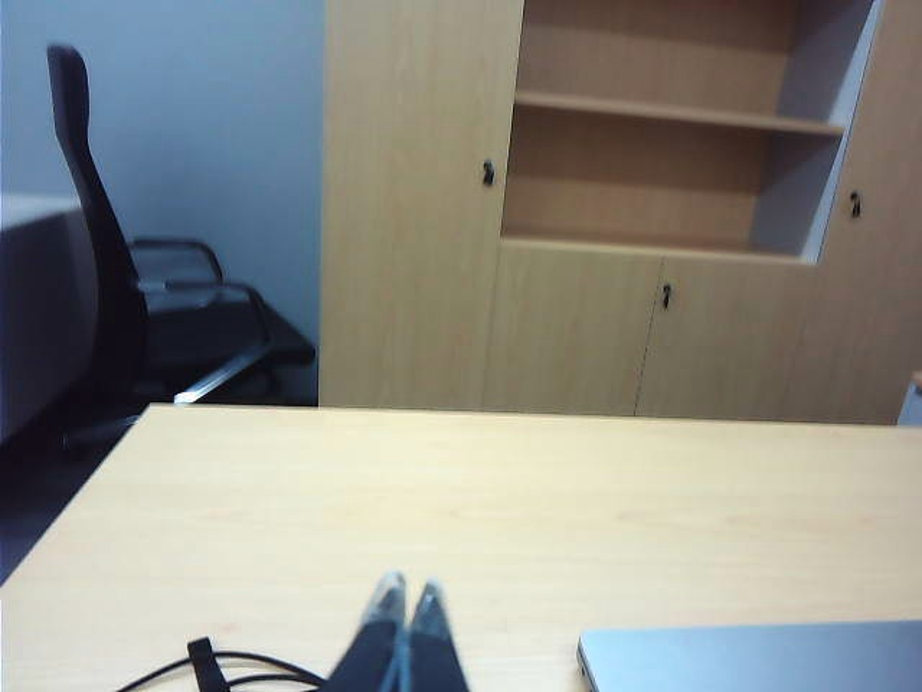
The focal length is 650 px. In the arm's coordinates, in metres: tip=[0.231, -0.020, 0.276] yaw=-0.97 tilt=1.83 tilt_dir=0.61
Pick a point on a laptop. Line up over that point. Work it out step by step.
Laptop: at (859, 656)
Going straight down, the gripper lands: below the picture
Offset right in the picture ≈ 0.271 m
Offset up in the picture ≈ 0.279 m
Picture right, in the arm's axes = (cos(yaw), sin(yaw)) = (cos(-0.97), sin(-0.97)) = (0.565, -0.825)
Picture up, in the arm's axes = (-sin(yaw), cos(yaw)) = (0.825, 0.565)
Move = offset right × picture right + offset up × picture up = 0.271 × (0.565, -0.825) + 0.279 × (0.825, 0.565) = (0.383, -0.066) m
New position = tip + move = (0.231, -0.020) + (0.383, -0.066) = (0.614, -0.086) m
Distance to move = √(0.383² + (-0.066)²) = 0.389 m
Lined up already (within 0.02 m)? 0.389 ≥ 0.02, so no
